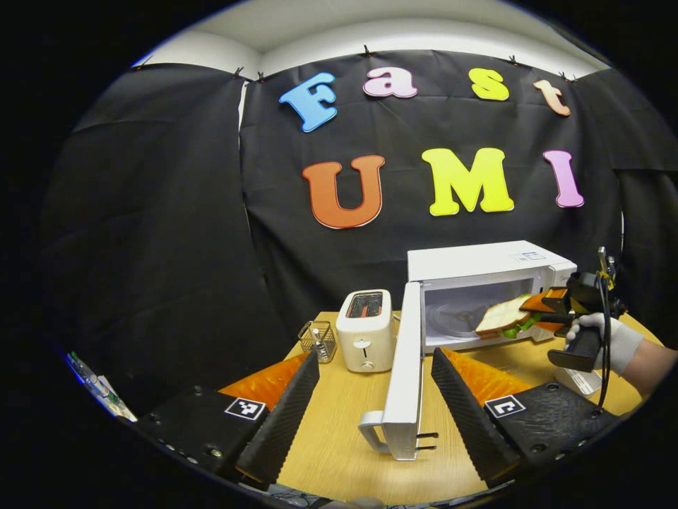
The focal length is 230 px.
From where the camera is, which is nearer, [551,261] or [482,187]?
[551,261]

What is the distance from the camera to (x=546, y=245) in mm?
620

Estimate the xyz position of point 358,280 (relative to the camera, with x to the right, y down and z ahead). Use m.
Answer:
(0.071, 0.110, 0.836)

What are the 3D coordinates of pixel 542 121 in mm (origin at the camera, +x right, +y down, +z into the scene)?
(835, -685, 497)

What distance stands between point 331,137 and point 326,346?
80.7cm

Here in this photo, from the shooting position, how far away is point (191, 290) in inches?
24.64

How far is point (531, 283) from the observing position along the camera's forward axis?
0.360m

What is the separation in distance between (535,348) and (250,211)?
102.6cm

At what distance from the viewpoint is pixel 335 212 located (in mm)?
808

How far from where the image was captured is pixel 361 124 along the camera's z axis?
2.415 ft

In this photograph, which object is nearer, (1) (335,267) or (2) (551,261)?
(2) (551,261)

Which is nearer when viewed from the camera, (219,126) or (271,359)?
(219,126)

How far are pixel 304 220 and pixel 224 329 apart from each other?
0.541m

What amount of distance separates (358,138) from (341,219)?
1.197ft

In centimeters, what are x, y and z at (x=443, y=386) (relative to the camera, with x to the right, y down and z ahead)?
(5.8, 9.0, 10.3)

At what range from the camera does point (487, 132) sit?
62.8cm

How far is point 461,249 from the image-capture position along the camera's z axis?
567 millimetres

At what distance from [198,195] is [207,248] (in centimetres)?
20.5

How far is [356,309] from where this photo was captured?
0.506 m

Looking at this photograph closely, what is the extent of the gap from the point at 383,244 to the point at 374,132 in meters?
0.495

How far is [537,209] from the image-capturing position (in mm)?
610
